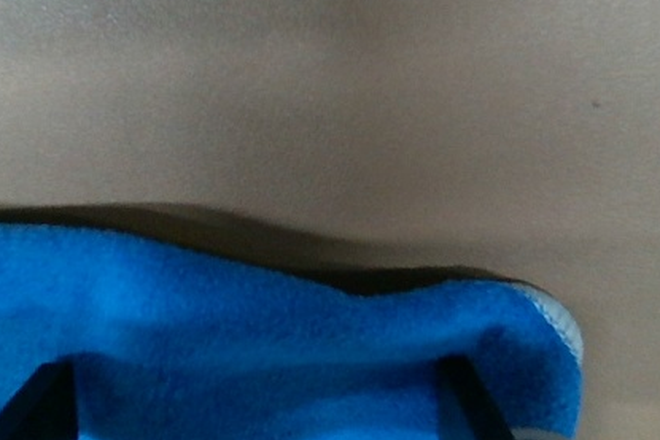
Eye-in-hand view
How far apart are the fingertips and the blue cloth at <252, 394> in cm? roughly 2.5 cm
